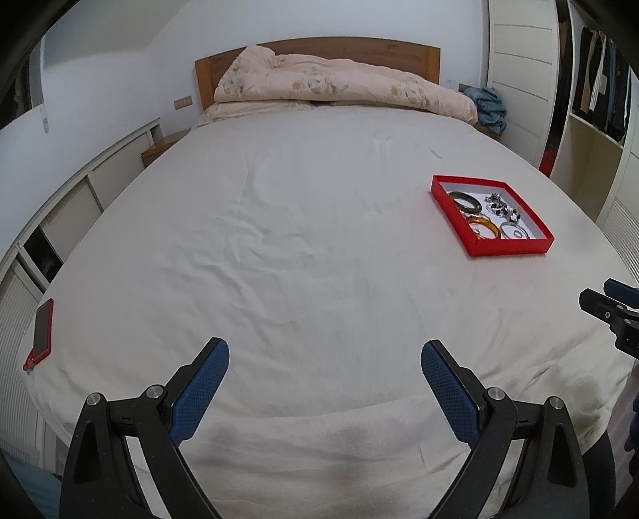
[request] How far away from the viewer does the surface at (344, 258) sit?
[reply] approx. 340 mm
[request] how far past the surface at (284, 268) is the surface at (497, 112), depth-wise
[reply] approx. 887 mm
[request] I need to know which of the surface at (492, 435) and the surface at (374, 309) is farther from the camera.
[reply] the surface at (374, 309)
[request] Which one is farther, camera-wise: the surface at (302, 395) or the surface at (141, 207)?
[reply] the surface at (141, 207)
